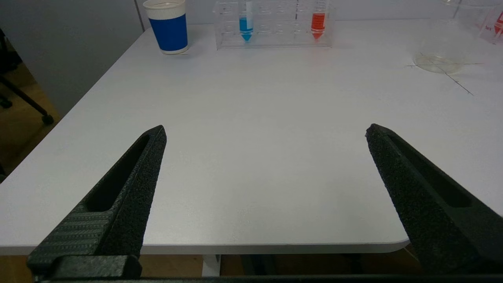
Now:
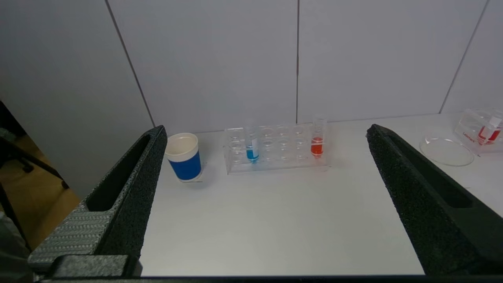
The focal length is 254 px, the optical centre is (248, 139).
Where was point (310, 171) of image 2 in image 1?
[309, 48]
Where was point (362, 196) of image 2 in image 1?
[365, 64]
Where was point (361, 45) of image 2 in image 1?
out of view
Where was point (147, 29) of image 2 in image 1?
out of view
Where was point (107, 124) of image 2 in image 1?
[86, 12]
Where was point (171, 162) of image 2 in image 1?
[152, 22]
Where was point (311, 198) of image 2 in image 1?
[308, 64]
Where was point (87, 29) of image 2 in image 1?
out of view
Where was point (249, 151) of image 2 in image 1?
[242, 20]
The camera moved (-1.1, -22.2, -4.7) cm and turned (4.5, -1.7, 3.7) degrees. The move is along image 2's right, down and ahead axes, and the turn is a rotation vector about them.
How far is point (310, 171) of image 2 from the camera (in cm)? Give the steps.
Match in image 1: (309, 48)
Lens distortion: small
Corrected for the turn = (309, 48) rotated by (-4.5, 1.7, -3.7) degrees = (310, 65)
Shift in y = 65 − 171 = -106 px
Pixels from centre = 65 − 139 = -74 px
Depth = (focal length × move down − pixels from centre × move ahead) ÷ shift = (254 × (-22.2) − (-74) × (-4.7)) ÷ (-106) = (-5638.8 − 347.8) ÷ (-106) = -5986.6 ÷ (-106) = 56.5 cm
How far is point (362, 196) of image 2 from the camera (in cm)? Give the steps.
Match in image 1: (365, 64)
Lens distortion: small
Corrected for the turn = (365, 64) rotated by (-4.5, 1.7, -3.7) degrees = (367, 77)
Shift in y = 77 − 196 = -119 px
Pixels from centre = 77 − 139 = -62 px
Depth = (focal length × move down − pixels from centre × move ahead) ÷ shift = (254 × (-22.2) − (-62) × (-4.7)) ÷ (-119) = (-5638.8 − 291.4) ÷ (-119) = -5930.2 ÷ (-119) = 49.8 cm
